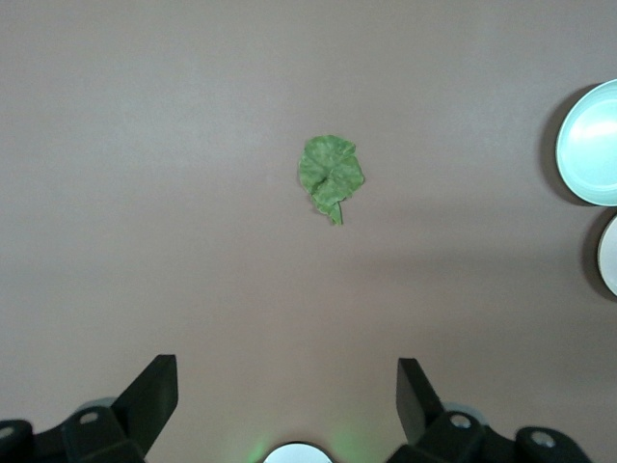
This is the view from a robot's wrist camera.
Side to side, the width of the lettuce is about 10.7 centimeters.
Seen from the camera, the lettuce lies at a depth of 62.3 centimeters.
